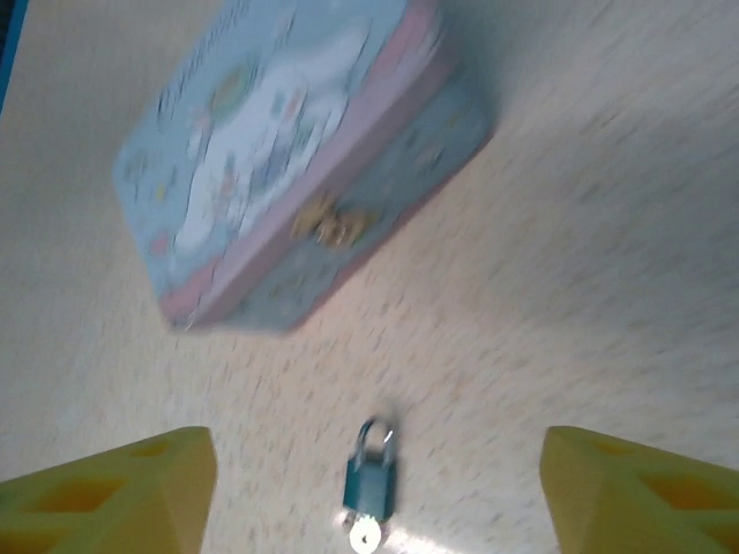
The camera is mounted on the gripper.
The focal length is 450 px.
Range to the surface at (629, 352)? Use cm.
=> 17.6
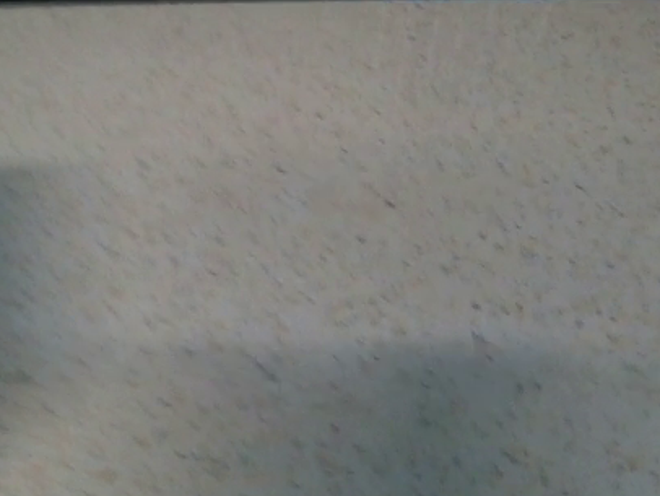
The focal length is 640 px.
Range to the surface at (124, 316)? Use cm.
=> 26.3
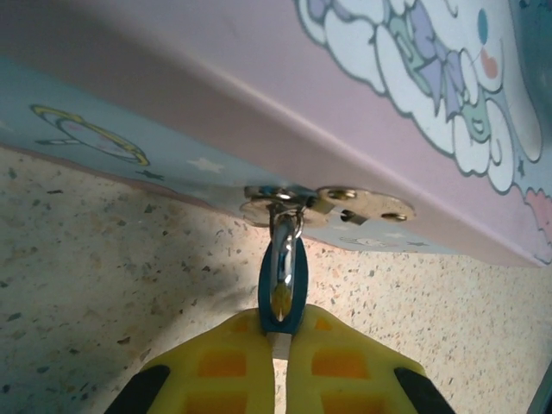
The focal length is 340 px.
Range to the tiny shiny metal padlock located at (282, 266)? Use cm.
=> 7.0
